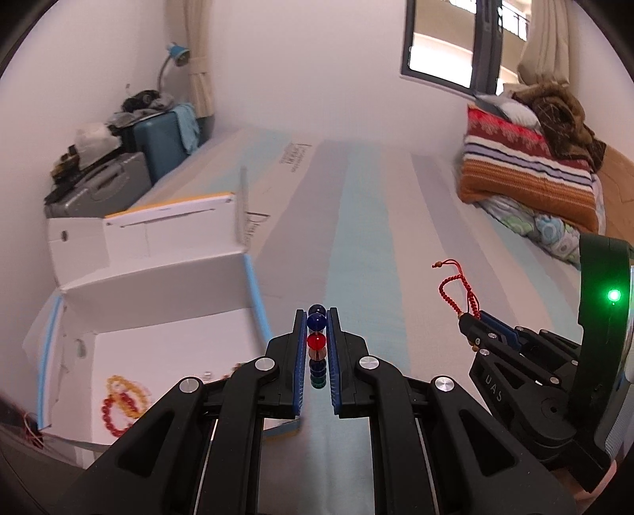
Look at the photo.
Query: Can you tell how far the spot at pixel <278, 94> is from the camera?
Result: roughly 1007 millimetres
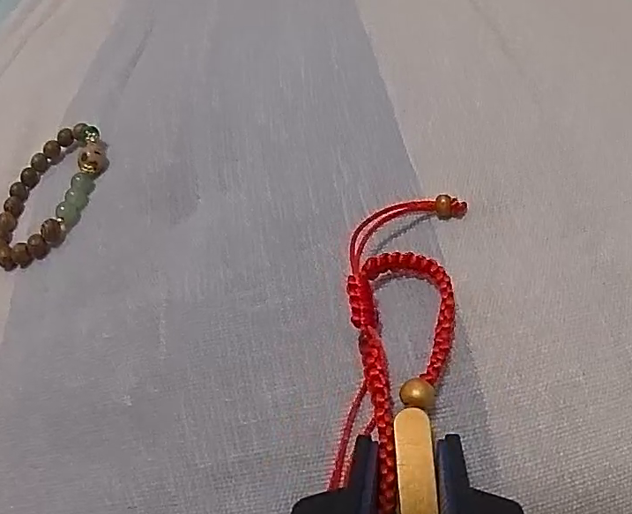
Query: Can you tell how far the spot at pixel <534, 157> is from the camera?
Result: roughly 171 millimetres
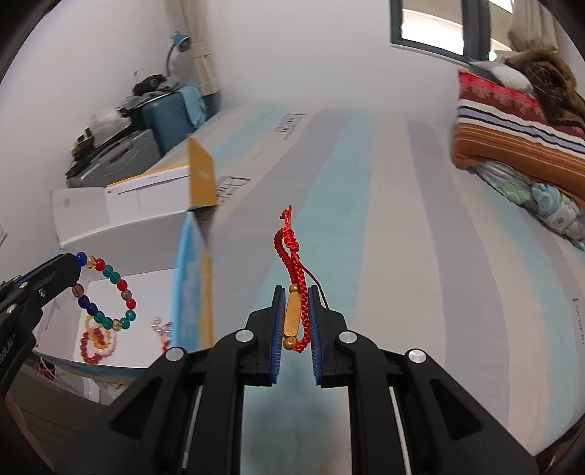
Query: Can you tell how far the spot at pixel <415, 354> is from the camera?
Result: roughly 64 millimetres
